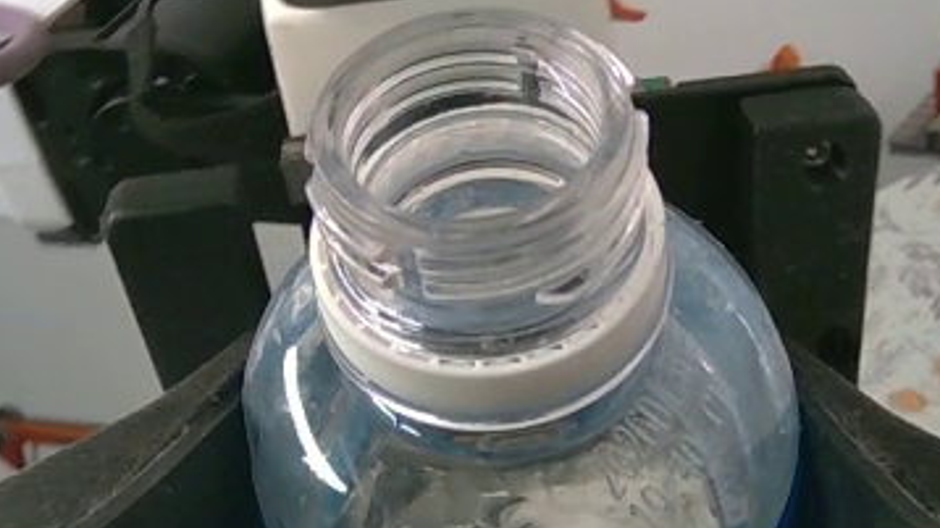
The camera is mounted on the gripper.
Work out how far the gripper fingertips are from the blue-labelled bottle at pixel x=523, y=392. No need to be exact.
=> 58 millimetres
